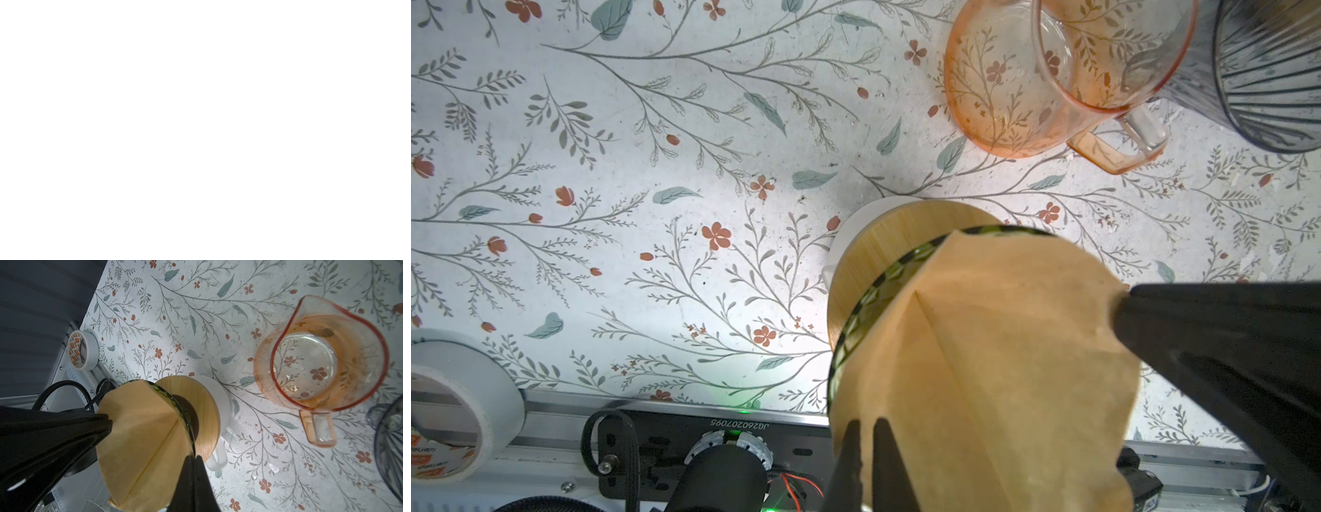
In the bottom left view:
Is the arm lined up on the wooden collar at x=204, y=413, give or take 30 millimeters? yes
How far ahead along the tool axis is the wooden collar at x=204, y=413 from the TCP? 5.5 centimeters
